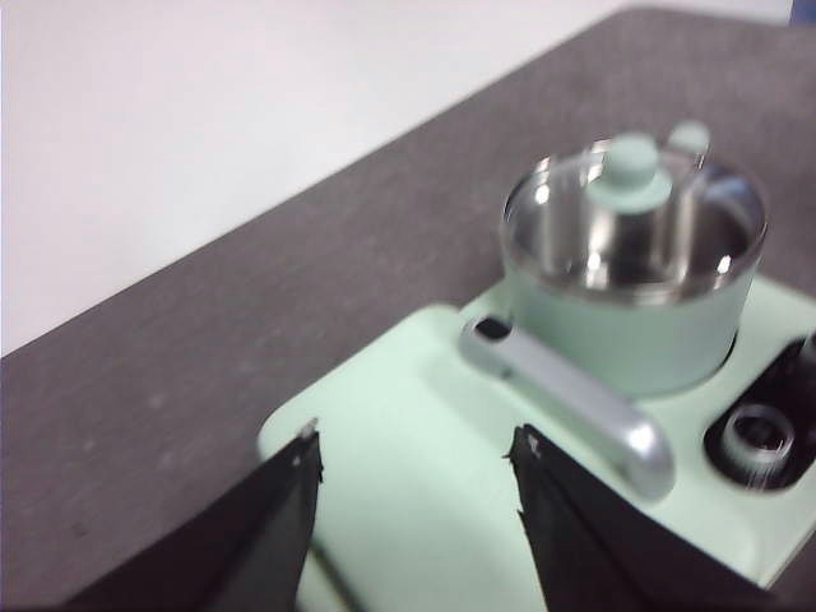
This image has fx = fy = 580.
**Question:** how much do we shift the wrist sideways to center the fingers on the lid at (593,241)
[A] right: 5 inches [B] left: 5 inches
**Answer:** A

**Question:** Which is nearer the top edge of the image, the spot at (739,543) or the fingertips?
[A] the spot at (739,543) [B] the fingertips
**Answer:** B

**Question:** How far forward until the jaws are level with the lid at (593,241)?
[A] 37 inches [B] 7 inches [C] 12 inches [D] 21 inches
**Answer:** C

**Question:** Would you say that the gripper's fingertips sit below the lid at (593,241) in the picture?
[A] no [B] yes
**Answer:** B

